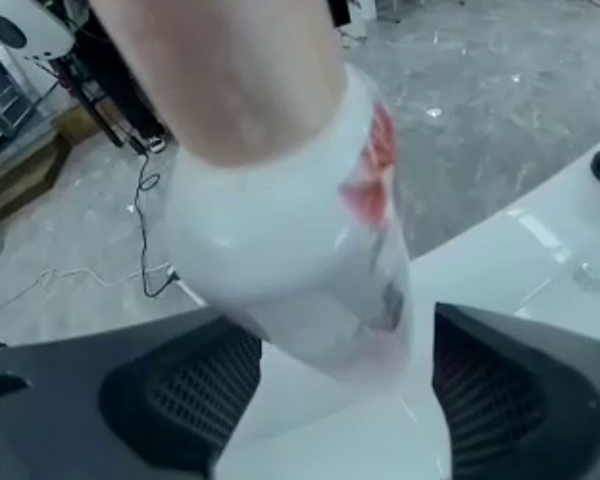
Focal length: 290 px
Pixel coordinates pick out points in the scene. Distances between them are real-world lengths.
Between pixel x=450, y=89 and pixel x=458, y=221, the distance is 74.7 cm.
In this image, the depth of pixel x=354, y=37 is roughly 157.5 cm.
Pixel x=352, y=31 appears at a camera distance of 153.7 cm.
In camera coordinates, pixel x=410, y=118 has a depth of 110.6 cm.
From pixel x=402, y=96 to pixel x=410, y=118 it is 17.1 cm.
